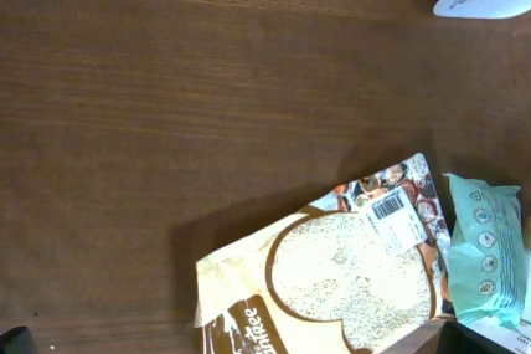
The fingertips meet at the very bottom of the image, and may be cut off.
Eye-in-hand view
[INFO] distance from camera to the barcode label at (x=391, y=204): 332 mm.
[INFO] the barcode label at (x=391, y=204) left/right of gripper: Right.
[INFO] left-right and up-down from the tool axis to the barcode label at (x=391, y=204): Right: 125 mm and down: 74 mm.
